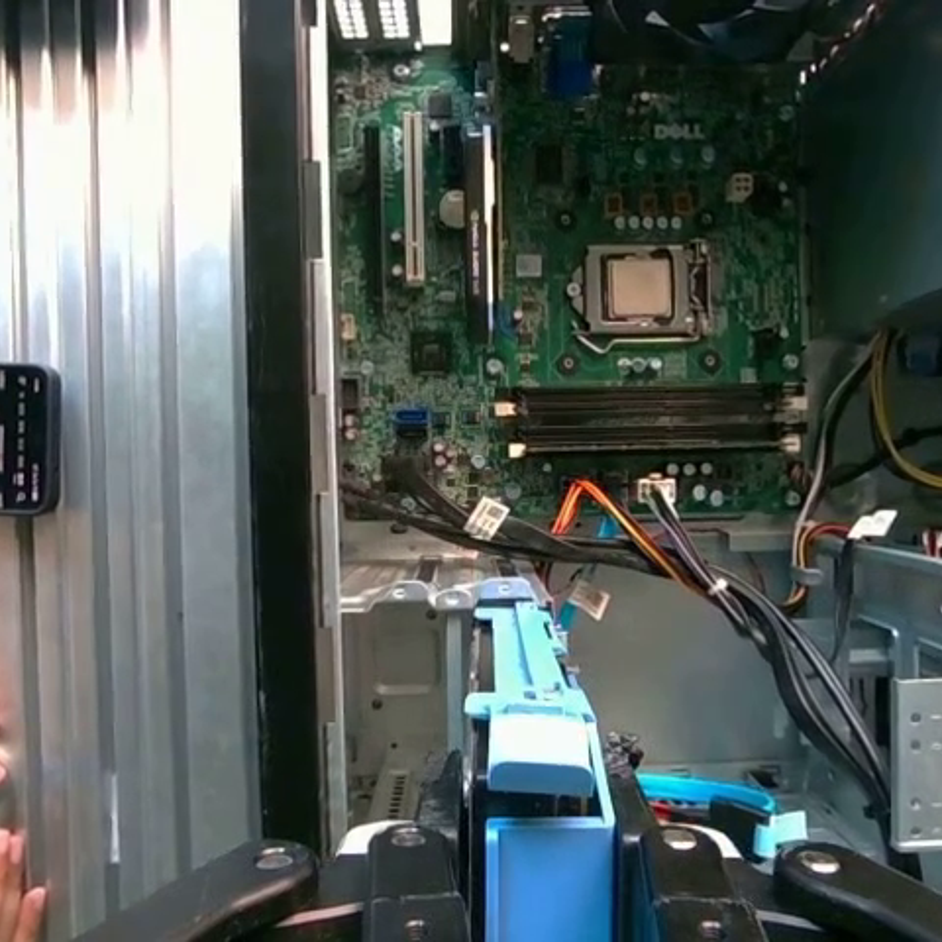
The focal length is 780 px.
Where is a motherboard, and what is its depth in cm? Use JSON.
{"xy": [568, 246], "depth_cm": 40.3}
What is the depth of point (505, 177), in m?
0.40
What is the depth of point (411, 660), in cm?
42.0
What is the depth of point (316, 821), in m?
0.25
